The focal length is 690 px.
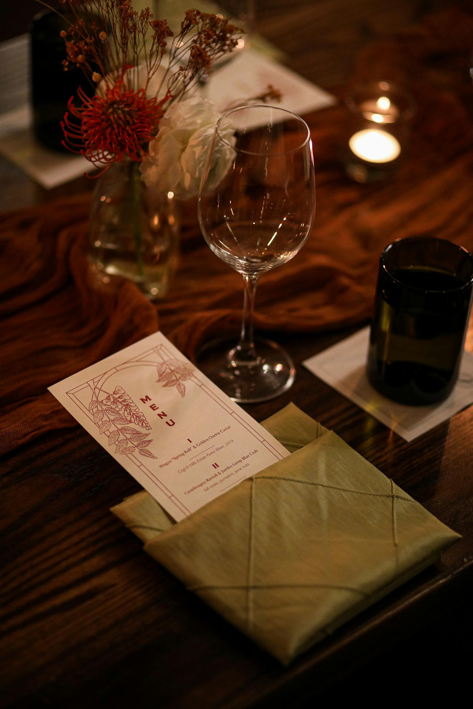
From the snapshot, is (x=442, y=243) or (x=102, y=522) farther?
(x=442, y=243)

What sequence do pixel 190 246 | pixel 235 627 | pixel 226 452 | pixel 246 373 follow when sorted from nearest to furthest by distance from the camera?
1. pixel 235 627
2. pixel 226 452
3. pixel 246 373
4. pixel 190 246

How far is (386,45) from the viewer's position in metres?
1.26

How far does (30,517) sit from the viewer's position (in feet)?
1.87

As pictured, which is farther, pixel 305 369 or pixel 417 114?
pixel 417 114

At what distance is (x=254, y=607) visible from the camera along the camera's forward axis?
1.58 ft

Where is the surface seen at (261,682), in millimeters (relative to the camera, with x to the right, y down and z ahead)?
(17, 222, 466)

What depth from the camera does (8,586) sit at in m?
0.52

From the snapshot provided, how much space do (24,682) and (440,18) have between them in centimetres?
134

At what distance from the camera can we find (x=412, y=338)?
2.13 ft

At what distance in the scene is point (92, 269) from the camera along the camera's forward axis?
82cm

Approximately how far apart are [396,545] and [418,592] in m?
0.04

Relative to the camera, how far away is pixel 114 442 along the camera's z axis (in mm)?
608

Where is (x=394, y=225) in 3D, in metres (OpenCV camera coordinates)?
(0.22, -0.18, 0.96)

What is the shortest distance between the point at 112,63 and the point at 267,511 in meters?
0.43

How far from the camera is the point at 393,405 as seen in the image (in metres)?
0.70

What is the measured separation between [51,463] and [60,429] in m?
0.04

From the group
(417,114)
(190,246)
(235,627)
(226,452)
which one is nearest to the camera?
(235,627)

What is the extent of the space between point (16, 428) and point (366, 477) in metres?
0.32

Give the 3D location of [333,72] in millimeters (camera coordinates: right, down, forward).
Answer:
(173, -503, 1229)

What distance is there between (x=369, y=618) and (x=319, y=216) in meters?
0.61

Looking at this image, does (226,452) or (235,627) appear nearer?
(235,627)

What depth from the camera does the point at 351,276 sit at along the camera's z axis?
864 millimetres
